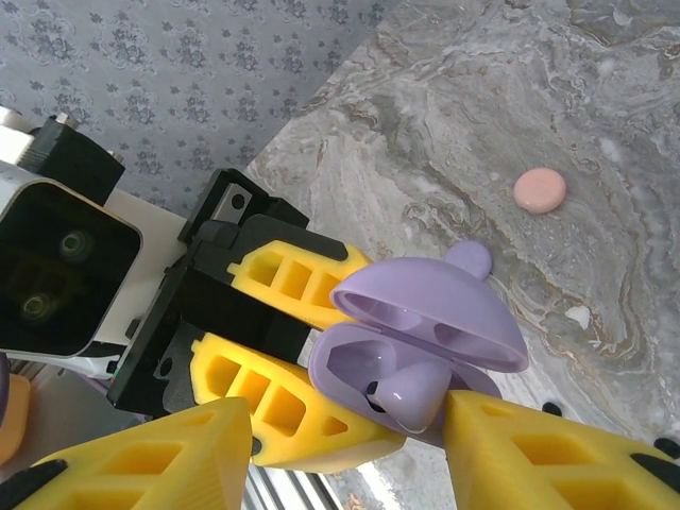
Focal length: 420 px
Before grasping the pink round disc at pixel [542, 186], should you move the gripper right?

yes

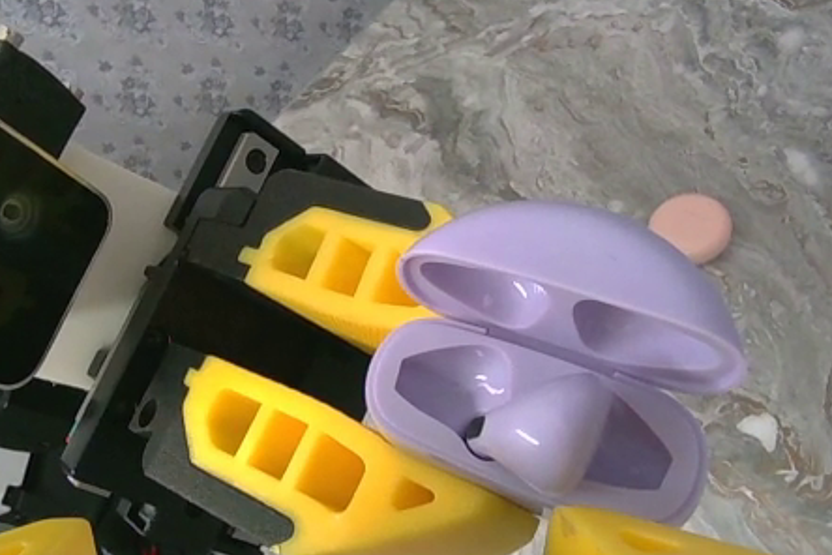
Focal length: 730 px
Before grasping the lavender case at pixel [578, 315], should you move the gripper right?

yes

